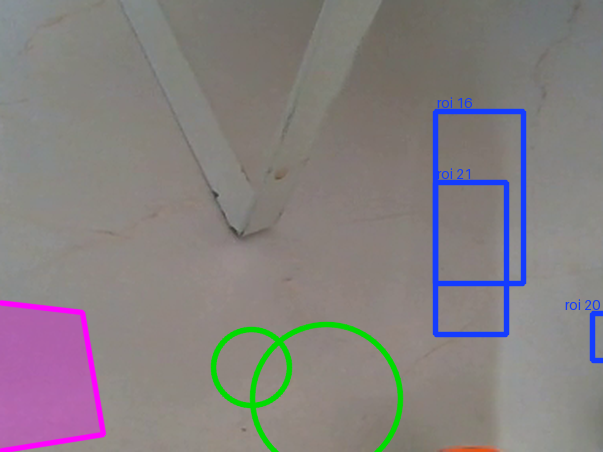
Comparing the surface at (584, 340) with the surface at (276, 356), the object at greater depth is the surface at (584, 340).
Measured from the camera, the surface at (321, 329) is 17.8 cm away.
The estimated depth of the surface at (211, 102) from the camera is 20.4 cm.
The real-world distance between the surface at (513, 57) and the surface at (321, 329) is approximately 15.2 cm.
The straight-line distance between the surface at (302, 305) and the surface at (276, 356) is 1.8 cm.
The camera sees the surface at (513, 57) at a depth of 26.1 cm.
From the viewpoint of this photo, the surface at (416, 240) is 20.3 cm away.
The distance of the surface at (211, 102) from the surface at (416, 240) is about 7.9 cm.
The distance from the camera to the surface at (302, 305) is 18.0 cm.
